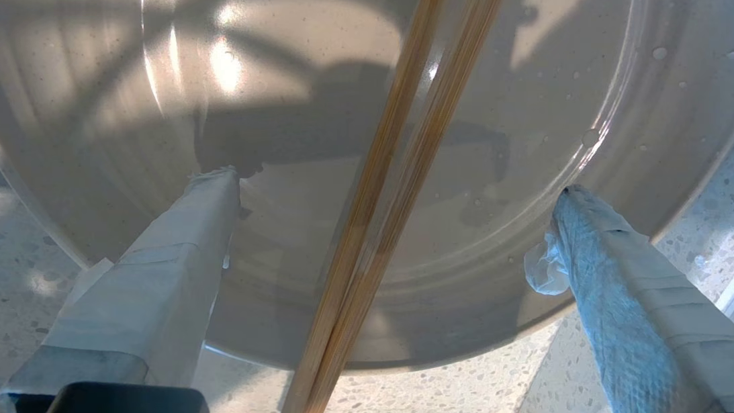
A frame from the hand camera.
Relative to the camera, pixel (491, 120) sits at a depth of 138mm.
Pixel (664, 187) is at a depth of 132mm.
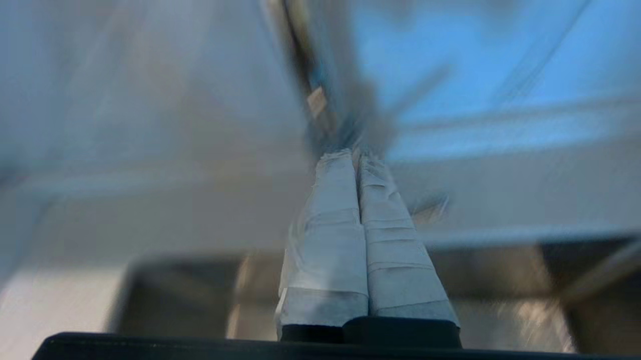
Relative to the camera, pixel (564, 317) sits at a depth of 410mm.
Pixel (56, 118) is at a depth of 332mm.
